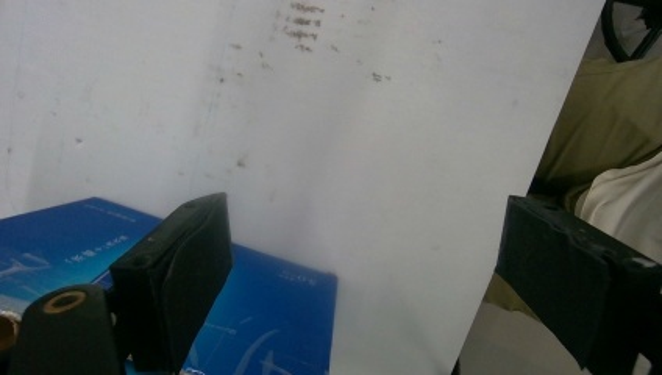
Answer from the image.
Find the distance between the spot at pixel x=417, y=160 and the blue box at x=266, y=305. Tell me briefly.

Close to 17.8 cm.

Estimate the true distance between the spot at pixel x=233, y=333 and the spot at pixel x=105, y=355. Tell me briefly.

That's roughly 16.5 cm.

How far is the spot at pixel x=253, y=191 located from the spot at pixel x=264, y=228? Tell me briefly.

3.7 cm or so.

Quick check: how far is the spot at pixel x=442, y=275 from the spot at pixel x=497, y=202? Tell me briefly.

Roughly 8.5 cm.

